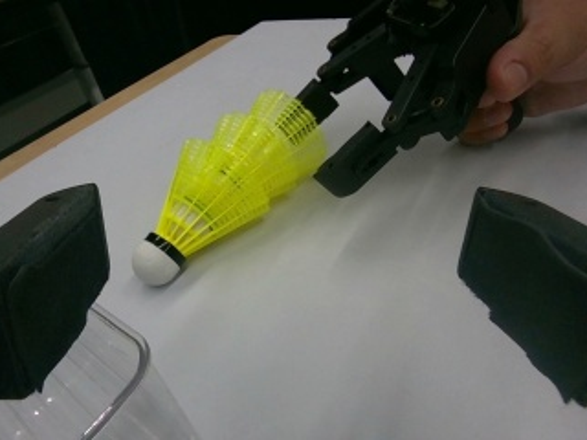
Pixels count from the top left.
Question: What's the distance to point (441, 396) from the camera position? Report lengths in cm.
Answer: Approximately 16.1 cm.

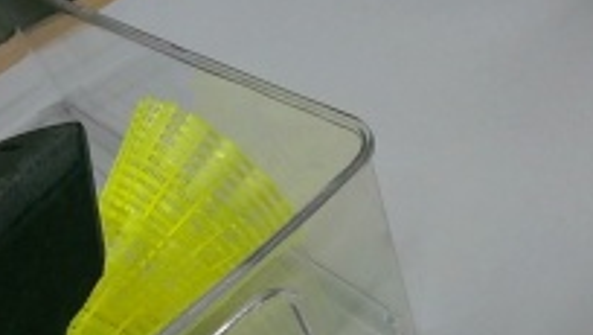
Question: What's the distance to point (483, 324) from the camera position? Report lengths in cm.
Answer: Approximately 17.7 cm.

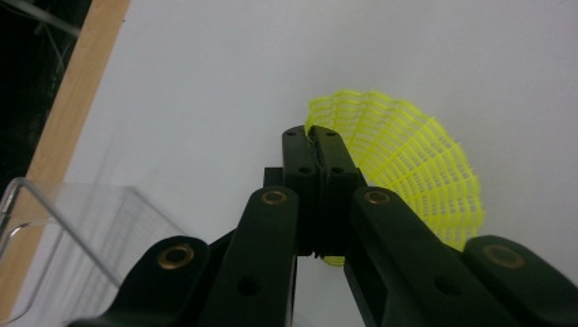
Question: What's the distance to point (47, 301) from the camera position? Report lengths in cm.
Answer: Approximately 27.6 cm.

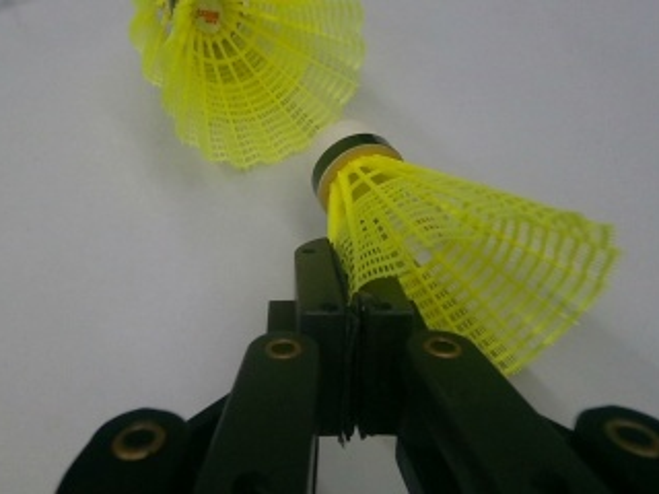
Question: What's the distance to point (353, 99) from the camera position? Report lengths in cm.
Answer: Approximately 17.1 cm.

